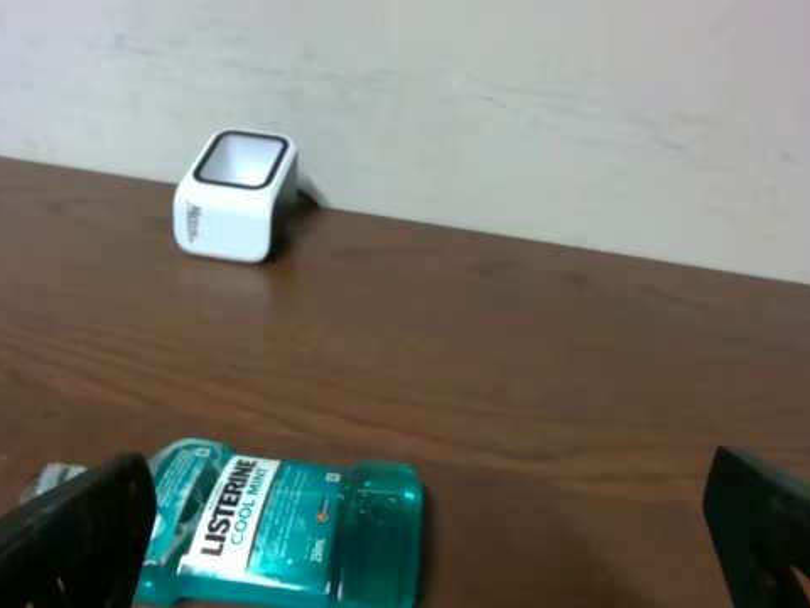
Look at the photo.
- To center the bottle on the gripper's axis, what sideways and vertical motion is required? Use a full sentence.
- For a straight-on approach to the bottle, shift the end effector 5.4 cm left and 10.8 cm down.
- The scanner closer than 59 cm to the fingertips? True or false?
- true
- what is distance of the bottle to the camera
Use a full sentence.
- Along the camera's viewing axis, the bottle is 22.8 cm out.
